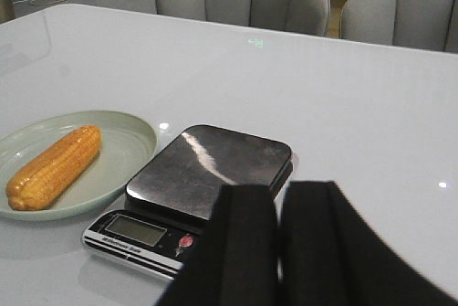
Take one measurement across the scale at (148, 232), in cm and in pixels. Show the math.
Physical size ≈ 20.1 cm
Endpoints: (110, 259), (261, 138)
Size in the image = sqrt((261 - 110)^2 + (259 - 138)^2) = 193 px
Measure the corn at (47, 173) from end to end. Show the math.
Physical size ≈ 12.9 cm
Endpoints: (13, 208), (96, 126)
Size in the image = sqrt((96 - 13)^2 + (208 - 126)^2) = 117 px
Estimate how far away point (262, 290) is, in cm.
7.4
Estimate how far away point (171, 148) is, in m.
0.502
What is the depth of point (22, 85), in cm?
73.6
